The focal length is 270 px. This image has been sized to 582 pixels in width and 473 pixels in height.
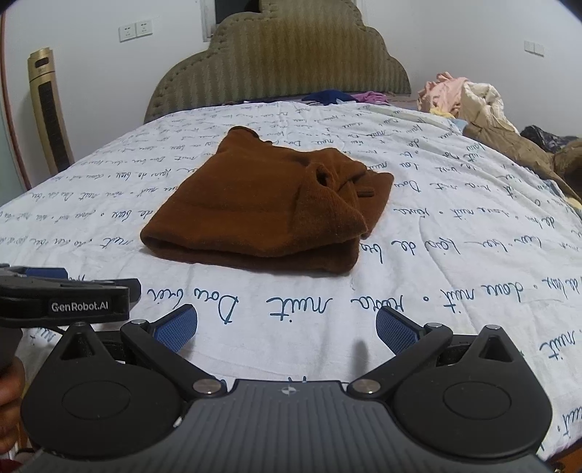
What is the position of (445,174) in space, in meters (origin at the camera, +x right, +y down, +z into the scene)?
(0.243, -0.106, 0.359)

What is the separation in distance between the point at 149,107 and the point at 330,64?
45.94 inches

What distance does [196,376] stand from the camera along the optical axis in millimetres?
60

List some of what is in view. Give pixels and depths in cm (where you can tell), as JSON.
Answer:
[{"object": "padded headboard", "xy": [280, 66], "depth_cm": 134.8}, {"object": "gold tower fan", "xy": [49, 109]}, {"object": "brown jacket", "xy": [527, 153]}]

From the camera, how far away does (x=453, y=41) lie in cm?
143.6

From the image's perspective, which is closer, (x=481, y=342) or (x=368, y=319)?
(x=481, y=342)

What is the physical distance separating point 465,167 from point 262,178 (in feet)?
1.080

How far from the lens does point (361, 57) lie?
1.583 m

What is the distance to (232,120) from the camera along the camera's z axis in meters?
0.677

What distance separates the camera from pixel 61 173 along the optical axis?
43.6 cm

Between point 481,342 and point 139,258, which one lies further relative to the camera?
point 139,258

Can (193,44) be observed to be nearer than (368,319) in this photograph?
No

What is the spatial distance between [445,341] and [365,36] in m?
2.166

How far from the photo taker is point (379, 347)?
0.516ft

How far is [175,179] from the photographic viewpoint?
15.24 inches

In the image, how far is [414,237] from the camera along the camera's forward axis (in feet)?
0.811

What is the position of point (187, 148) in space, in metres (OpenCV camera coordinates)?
(-0.204, -0.192, 0.505)

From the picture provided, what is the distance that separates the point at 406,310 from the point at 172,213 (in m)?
0.220
